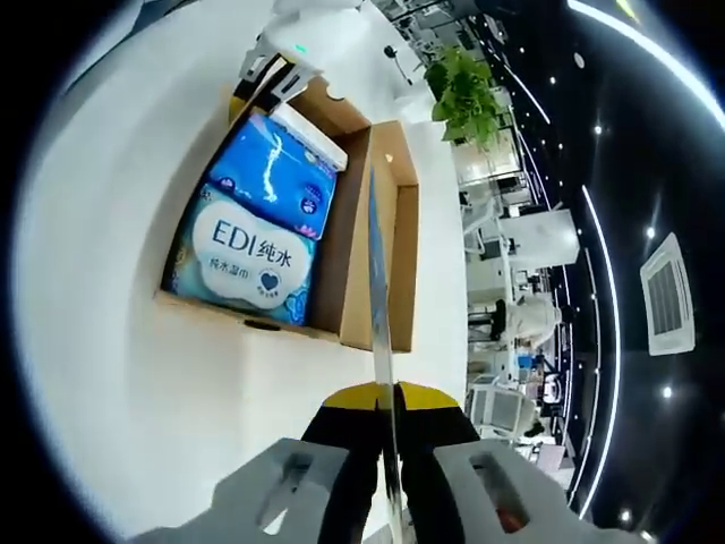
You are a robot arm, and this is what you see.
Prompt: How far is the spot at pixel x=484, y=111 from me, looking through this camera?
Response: 53.3 cm or so.

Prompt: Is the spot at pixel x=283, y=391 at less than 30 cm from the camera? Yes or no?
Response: Yes

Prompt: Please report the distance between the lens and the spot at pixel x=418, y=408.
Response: Around 8.0 cm.

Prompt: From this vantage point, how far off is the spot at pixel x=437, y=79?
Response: Estimated at 49.9 cm.

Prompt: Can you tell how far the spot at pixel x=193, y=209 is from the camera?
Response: Maybe 14.0 cm.

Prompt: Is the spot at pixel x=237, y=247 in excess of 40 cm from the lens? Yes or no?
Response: No

